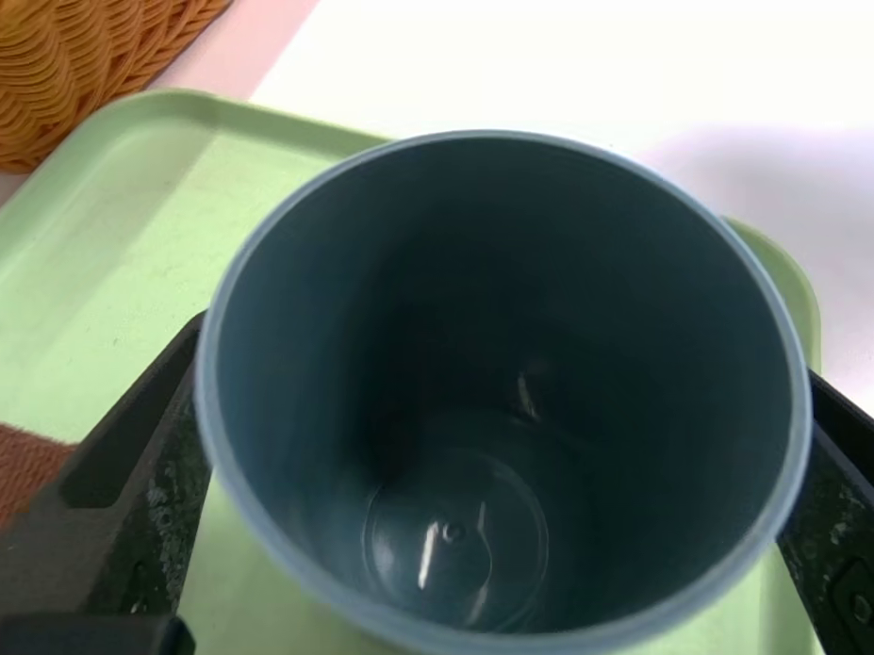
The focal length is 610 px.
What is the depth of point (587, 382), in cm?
11.9
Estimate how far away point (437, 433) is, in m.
0.156
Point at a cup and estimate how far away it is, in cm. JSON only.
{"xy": [501, 397], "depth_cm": 14.3}
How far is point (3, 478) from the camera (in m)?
0.114
